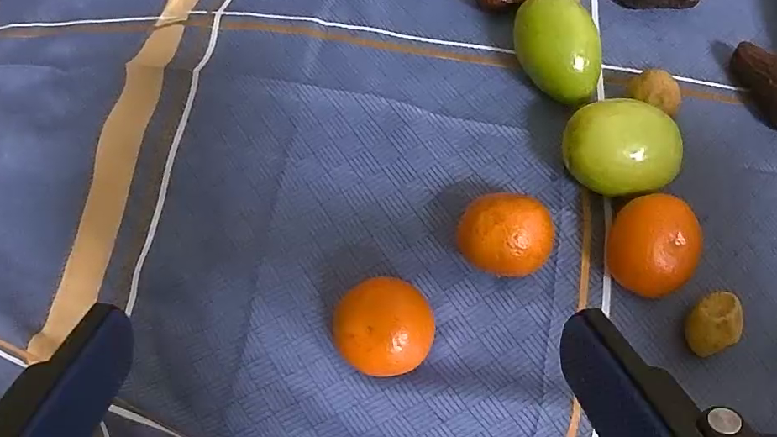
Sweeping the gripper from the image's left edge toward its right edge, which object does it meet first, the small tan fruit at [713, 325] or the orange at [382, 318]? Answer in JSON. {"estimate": "the orange"}
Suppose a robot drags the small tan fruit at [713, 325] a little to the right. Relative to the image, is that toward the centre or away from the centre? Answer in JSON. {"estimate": "away from the centre"}
